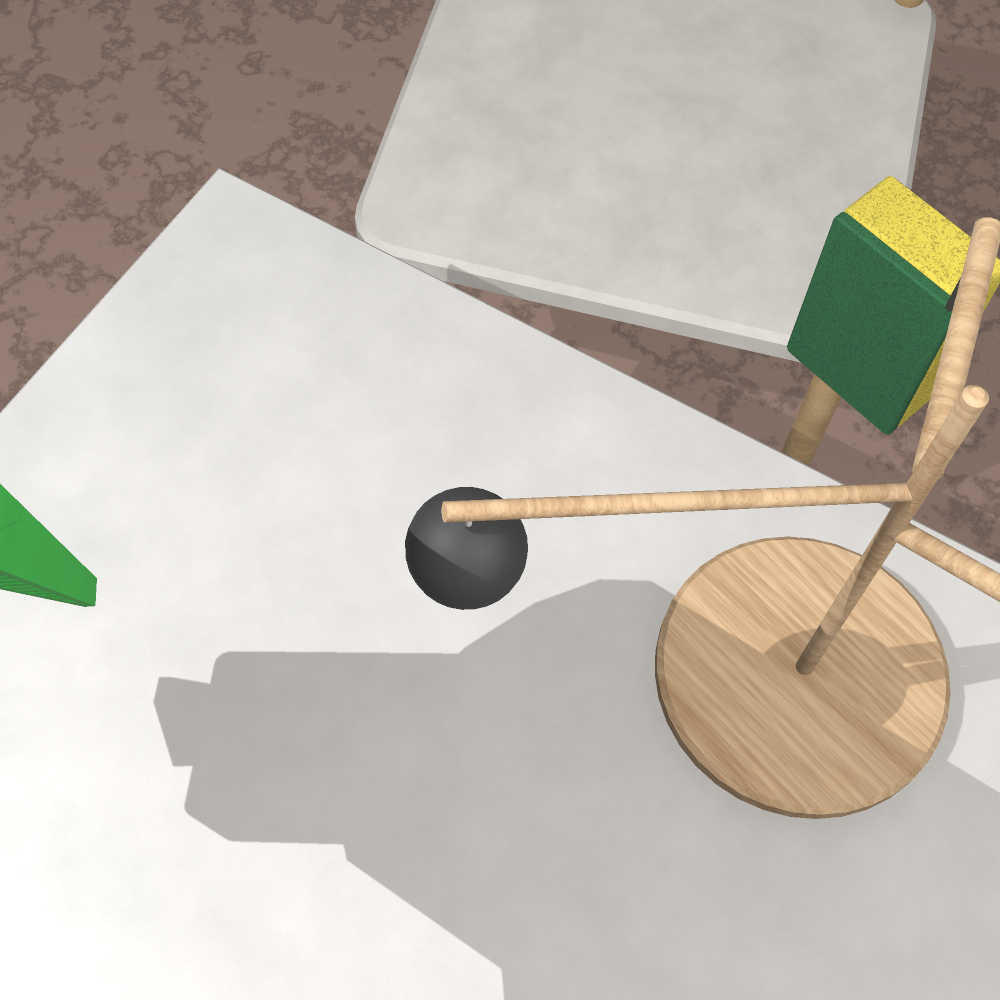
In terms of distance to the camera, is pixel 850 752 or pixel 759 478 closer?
pixel 850 752

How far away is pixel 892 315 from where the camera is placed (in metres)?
0.61

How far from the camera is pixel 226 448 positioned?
0.74 meters

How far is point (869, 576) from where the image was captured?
0.57m

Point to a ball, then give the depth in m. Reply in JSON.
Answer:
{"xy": [464, 553], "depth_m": 0.466}

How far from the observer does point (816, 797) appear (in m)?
0.65

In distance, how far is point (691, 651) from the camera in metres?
0.68

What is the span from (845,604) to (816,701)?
87mm

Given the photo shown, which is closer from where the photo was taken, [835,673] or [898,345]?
[898,345]

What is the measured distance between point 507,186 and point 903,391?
583mm

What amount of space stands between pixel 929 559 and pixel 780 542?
0.18 meters

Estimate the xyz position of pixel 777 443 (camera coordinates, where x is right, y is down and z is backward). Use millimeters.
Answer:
(313, -64, -1581)

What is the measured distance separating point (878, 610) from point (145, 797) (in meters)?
0.36

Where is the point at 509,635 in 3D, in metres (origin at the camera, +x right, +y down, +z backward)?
(0.005, 0.067, -0.693)

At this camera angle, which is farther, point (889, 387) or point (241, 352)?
point (241, 352)

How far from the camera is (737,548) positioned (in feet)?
2.31

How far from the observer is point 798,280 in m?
1.12

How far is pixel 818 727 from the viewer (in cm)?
66.2
